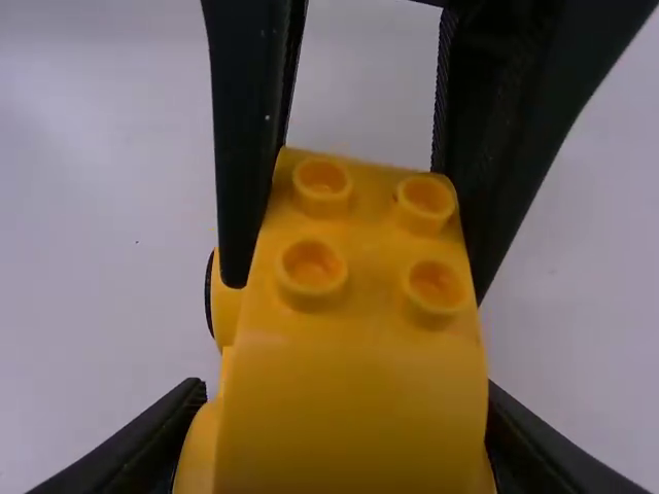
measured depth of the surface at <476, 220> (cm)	6.5
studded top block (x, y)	<355, 310>
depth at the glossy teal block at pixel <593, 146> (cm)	not in view
